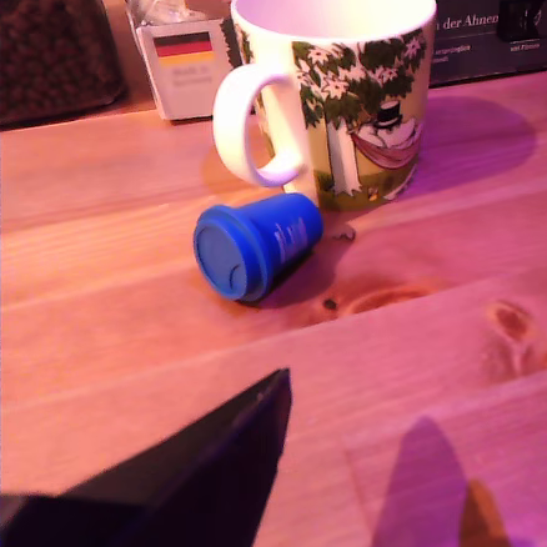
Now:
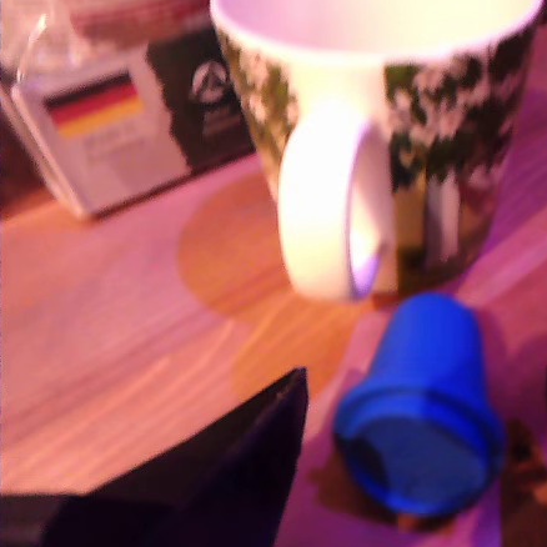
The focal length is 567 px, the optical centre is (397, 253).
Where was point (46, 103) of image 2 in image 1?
[155, 40]
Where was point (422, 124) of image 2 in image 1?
[318, 84]
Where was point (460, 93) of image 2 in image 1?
[340, 69]
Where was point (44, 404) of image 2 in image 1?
[95, 206]
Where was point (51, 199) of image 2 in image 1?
[154, 104]
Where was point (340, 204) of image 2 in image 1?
[242, 111]
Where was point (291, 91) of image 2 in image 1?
[251, 50]
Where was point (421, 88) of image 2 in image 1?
[314, 60]
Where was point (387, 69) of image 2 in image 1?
[293, 45]
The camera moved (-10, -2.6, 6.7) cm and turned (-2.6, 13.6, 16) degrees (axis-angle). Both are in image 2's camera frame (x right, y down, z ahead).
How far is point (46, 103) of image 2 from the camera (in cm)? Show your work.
In image 1: (155, 40)
Lens distortion: small
With the camera's turn undone = (155, 40) rotated by (2.6, -13.6, -16) degrees = (-97, 83)
Parallax in x = -97 - 46 = -143 px
Pixels from centre = -97 - 397 = -494 px
Depth = (focal length * move right - pixels from centre * move ahead) / parallax = (567 * (-10) - (-494) * 6.7) / (-143) = (-5670 - (-3309.8)) / (-143) = -2360.2 / (-143) = 16.5 cm
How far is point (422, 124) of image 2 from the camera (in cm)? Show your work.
In image 1: (318, 84)
Lens distortion: small
With the camera's turn undone = (318, 84) rotated by (2.6, -13.6, -16) degrees = (120, 93)
Parallax in x = 120 - 422 = -302 px
Pixels from centre = 120 - 397 = -277 px
Depth = (focal length * move right - pixels from centre * move ahead) / parallax = (567 * (-10) - (-277) * 6.7) / (-302) = (-5670 - (-1855.9)) / (-302) = -3814.1 / (-302) = 12.6 cm
